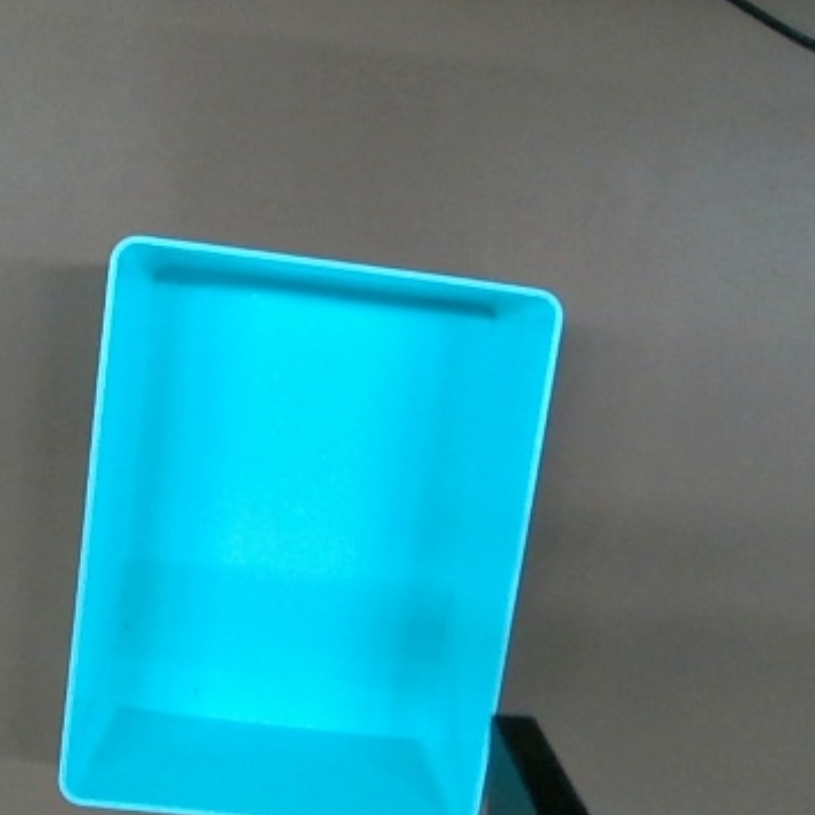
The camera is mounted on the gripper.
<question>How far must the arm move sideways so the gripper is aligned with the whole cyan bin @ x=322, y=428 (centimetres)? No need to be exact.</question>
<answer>right by 3</answer>
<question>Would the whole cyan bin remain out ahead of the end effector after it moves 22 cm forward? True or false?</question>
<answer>True.</answer>
